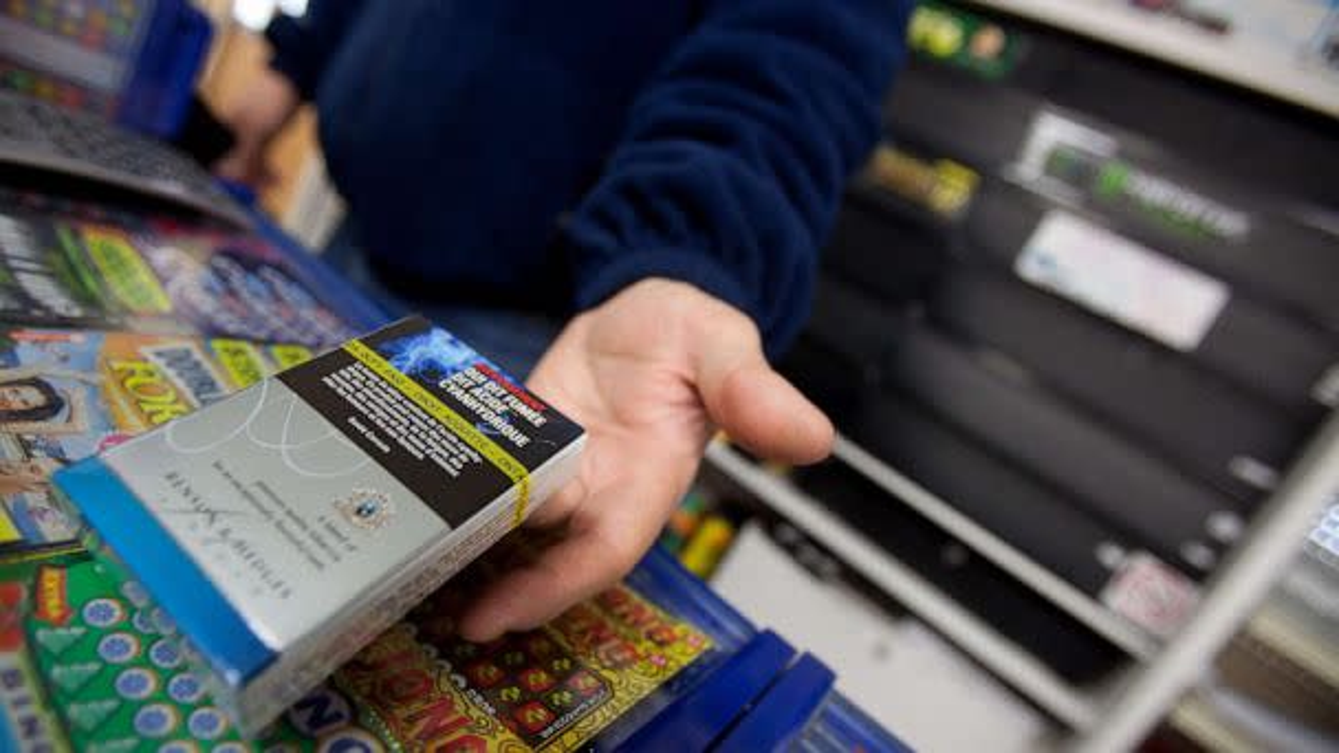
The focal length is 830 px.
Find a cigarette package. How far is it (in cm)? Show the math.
Position in the image: (320, 503)
Edges: (144, 582), (545, 406)
Apparent span = √((545 − 144)² + (582 − 406)²) = 438 px
Actual span ≈ 8.2 cm
Distance from the camera = focal length × actual span / apparent span = 830 × 8.2 / 438 = 15.5 cm
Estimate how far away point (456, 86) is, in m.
0.336
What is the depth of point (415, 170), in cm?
34.6
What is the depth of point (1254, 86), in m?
0.437
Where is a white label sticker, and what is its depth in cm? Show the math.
Position in the image: (1122, 280)
Edges: (1027, 243), (1216, 318)
Apparent span = √((1216 − 1027)² + (318 − 243)²) = 203 px
Actual span ≈ 12.1 cm
Distance from the camera = focal length × actual span / apparent span = 830 × 12.1 / 203 = 49.5 cm
